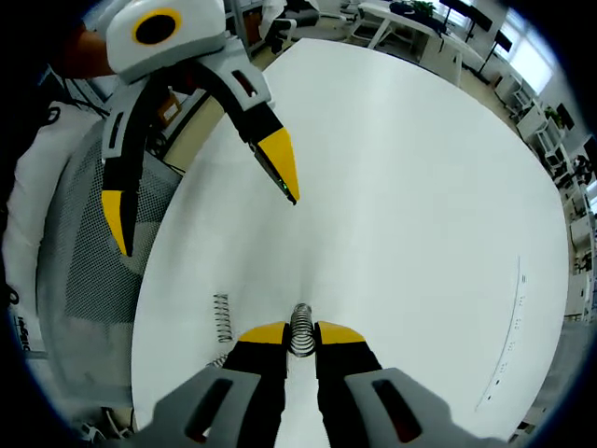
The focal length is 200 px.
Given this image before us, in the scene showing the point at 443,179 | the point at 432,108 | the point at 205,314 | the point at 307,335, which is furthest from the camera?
the point at 432,108

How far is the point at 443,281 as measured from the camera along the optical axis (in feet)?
0.628

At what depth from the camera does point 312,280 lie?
19.8cm

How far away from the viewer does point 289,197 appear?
0.433 feet

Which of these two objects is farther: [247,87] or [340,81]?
[340,81]

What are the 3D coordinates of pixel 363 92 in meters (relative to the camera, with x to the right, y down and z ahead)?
(0.109, -0.246, 0.274)

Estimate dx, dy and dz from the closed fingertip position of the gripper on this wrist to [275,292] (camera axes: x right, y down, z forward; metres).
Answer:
(-0.032, 0.002, 0.070)

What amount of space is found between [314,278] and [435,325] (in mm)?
163

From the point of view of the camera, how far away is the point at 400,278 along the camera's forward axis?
0.195 meters

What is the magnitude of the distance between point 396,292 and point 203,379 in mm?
201

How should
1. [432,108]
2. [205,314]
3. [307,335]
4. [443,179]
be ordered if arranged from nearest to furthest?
[307,335] < [205,314] < [443,179] < [432,108]

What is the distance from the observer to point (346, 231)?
211 millimetres

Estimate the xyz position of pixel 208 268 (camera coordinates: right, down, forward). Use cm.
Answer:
(-10.6, 4.2, 20.3)

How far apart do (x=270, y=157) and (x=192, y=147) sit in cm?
143.2

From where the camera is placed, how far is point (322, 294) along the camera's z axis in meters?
0.194

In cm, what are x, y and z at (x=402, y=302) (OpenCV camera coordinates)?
(11.1, 7.9, 18.8)

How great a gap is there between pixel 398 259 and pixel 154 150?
5.253 feet

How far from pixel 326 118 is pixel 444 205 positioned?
21.1cm

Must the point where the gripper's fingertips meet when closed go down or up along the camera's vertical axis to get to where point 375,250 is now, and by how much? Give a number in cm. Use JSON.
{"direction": "up", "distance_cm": 4.1}

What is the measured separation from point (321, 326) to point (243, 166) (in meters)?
0.210

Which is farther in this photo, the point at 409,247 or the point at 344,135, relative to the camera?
the point at 344,135

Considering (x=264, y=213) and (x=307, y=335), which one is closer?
(x=307, y=335)

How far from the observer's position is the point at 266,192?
22.5cm

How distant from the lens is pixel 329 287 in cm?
19.6

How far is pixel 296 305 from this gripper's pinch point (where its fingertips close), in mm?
65

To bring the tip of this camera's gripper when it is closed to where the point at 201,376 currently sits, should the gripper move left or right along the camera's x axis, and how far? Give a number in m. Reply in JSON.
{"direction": "left", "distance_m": 0.039}

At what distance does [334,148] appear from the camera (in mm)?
239
